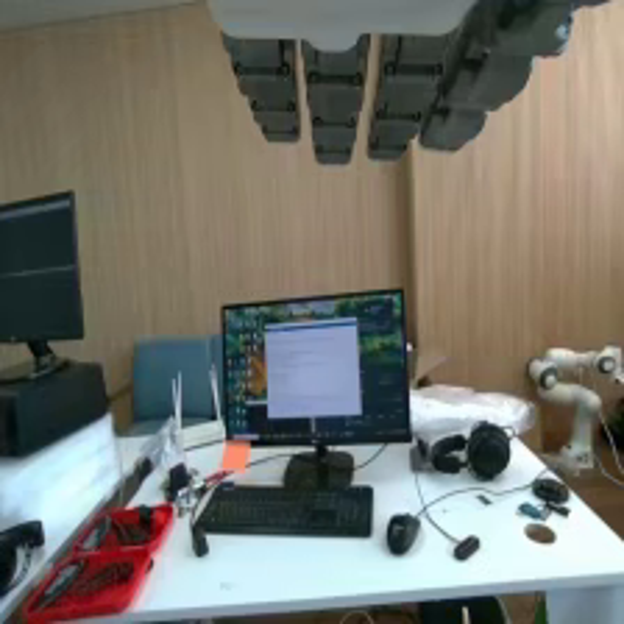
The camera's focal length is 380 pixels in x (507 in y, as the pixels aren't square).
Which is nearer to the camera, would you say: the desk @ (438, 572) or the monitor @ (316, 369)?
The desk.

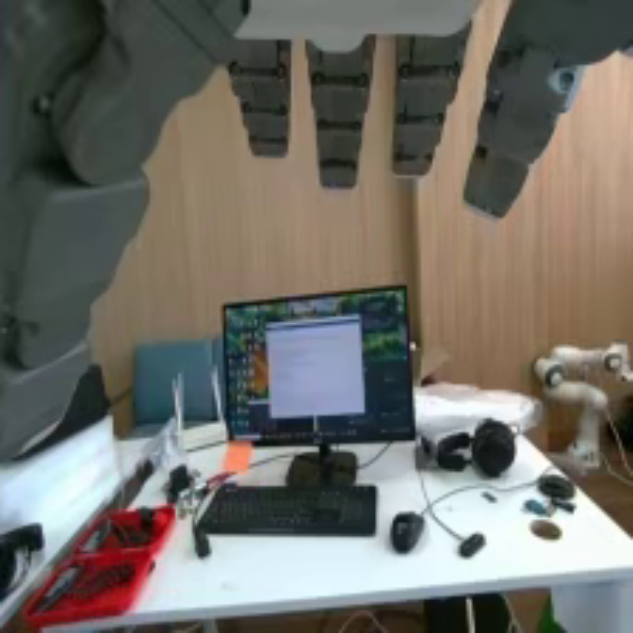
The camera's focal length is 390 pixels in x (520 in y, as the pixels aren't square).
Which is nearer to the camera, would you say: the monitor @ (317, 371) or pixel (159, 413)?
The monitor @ (317, 371).

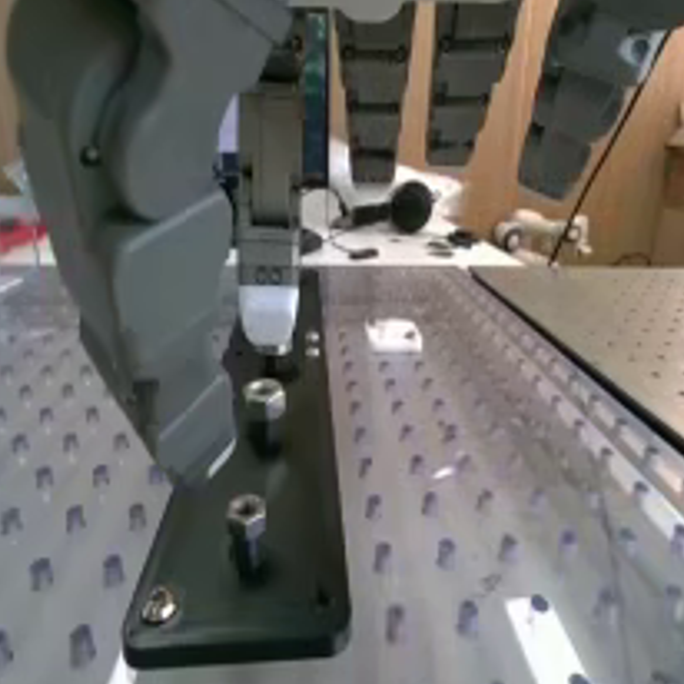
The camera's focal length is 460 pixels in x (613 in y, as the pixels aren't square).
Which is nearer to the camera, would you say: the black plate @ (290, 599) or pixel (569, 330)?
The black plate @ (290, 599).

